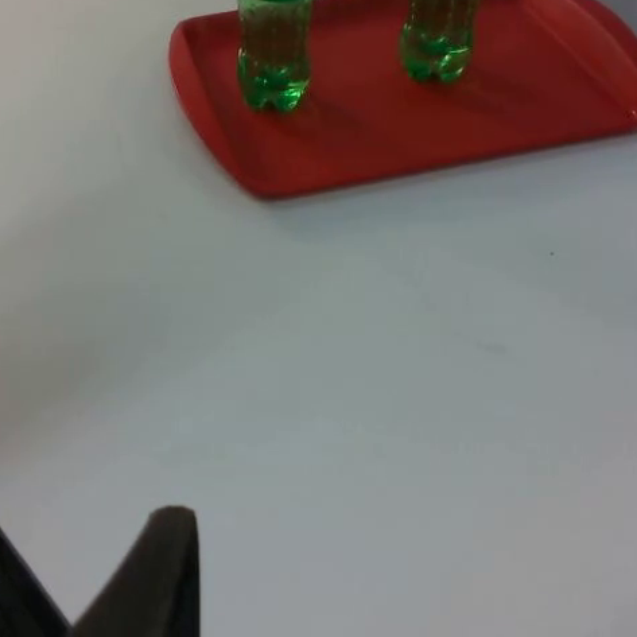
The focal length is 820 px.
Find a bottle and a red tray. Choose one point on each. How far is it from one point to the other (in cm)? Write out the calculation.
Bottle: at (272, 16), depth ≈ 61.3 cm
Red tray: at (560, 72), depth ≈ 69.5 cm
Gap across the image ≈ 24.6 cm
Depth gap = 69.5 - 61.3 = 8.2 cm
Straight-line distance = sqrt(gap across the image^2 + depth gap^2) = sqrt(24.6^2 + 8.2^2) = 25.9 cm
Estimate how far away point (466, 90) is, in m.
0.680
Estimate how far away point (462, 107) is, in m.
0.666
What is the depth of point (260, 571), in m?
0.410
